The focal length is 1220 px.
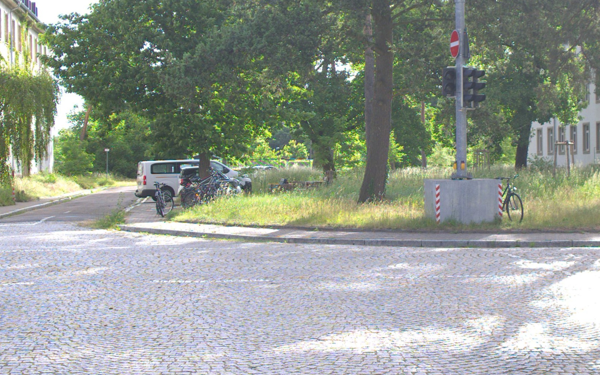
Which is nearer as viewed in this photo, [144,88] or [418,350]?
[418,350]

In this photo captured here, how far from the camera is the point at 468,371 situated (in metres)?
8.99

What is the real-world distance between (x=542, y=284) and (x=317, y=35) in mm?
14876

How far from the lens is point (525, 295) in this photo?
1404 centimetres

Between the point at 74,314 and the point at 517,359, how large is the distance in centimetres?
499

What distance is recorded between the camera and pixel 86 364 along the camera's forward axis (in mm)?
9218

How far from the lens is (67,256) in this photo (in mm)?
20124

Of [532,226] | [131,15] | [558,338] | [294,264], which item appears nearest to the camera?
[558,338]

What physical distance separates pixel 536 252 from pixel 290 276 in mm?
5939

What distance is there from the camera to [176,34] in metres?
42.6

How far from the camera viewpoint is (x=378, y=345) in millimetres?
10361

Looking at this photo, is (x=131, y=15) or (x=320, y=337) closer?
(x=320, y=337)

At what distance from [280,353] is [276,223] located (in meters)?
18.4

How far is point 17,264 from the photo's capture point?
18471 millimetres

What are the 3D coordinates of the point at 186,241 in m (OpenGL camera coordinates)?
(-2.33, -1.09, -24.94)

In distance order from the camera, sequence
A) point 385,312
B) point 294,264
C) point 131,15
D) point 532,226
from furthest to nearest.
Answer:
point 131,15 → point 532,226 → point 294,264 → point 385,312

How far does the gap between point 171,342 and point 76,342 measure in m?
0.80

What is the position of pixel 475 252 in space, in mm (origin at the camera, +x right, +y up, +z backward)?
(2994, -1103, -20862)

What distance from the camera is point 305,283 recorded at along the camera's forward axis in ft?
51.0

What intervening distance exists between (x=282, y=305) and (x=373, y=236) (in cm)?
1213

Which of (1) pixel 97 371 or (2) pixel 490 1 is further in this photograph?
(2) pixel 490 1

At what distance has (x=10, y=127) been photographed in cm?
5499

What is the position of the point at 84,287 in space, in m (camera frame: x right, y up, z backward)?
(-2.68, -1.23, -15.13)
